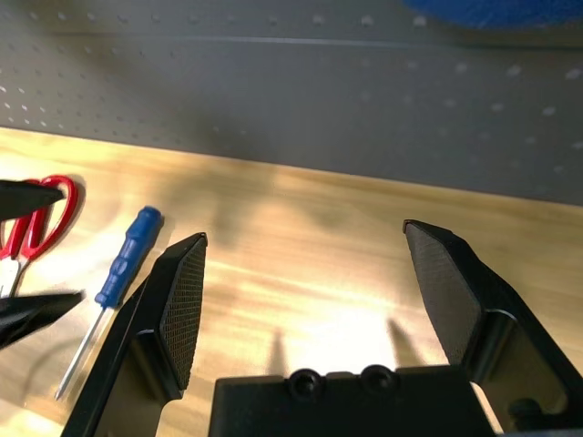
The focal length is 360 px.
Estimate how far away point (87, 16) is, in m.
0.22
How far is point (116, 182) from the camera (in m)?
0.33
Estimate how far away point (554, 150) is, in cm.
23.2
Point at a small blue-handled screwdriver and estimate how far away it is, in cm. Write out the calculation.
Pixel: (140, 234)
Endpoints: (60, 397), (154, 209)
Size in the image = √((154 - 60)² + (397 - 209)²) = 210 px
Real size ≈ 15.1 cm
Depth = focal length · real size / size in the image = 360 · 15.1 / 210 = 25.9 cm
